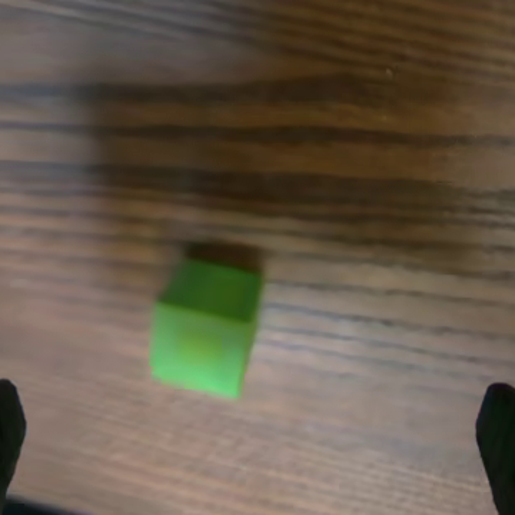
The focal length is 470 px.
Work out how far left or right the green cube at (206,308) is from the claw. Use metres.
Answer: 0.012 metres left.
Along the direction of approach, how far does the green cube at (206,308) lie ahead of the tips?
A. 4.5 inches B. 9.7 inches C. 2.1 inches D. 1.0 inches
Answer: D
